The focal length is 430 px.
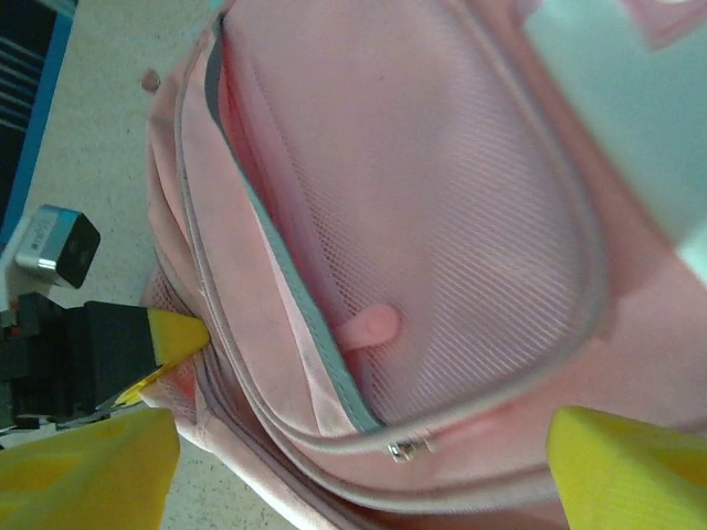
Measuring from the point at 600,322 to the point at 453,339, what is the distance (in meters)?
0.040

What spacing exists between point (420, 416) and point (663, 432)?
7.0 centimetres

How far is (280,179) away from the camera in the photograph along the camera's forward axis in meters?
0.187

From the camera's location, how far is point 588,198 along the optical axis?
0.387 feet

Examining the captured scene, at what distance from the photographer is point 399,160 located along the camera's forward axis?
0.499ft

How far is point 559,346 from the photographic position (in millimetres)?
114

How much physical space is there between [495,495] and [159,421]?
0.099 metres

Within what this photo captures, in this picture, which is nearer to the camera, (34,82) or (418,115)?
(418,115)

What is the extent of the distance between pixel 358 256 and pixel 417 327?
0.035 m

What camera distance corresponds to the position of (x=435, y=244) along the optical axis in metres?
0.140

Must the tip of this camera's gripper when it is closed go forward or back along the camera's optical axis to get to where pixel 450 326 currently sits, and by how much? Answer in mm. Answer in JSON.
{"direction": "forward", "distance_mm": 40}

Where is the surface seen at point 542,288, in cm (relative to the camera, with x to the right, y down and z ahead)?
(5.2, 0.5, 11.9)

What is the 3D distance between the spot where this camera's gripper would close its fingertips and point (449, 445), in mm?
57

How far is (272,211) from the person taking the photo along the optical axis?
18.8 cm

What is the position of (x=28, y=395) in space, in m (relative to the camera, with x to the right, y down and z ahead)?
(-0.160, 0.062, 0.209)

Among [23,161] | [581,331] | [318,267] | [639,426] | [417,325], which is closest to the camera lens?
[639,426]

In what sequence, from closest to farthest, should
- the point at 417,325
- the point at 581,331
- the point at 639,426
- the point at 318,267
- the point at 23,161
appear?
1. the point at 639,426
2. the point at 581,331
3. the point at 417,325
4. the point at 318,267
5. the point at 23,161

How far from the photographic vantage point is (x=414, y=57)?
0.496ft

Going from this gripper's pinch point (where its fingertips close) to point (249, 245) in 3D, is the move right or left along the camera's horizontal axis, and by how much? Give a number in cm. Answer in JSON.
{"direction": "left", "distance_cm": 5.0}

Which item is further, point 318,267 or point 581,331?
point 318,267

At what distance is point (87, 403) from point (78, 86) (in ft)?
1.608

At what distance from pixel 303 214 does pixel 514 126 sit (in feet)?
0.284

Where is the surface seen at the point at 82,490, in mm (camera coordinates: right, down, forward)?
(-41, 33, 64)

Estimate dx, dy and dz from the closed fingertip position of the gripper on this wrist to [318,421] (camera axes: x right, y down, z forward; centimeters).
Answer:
(-1.5, 2.3, 7.0)

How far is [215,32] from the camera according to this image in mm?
217

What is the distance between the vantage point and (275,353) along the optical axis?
0.184m
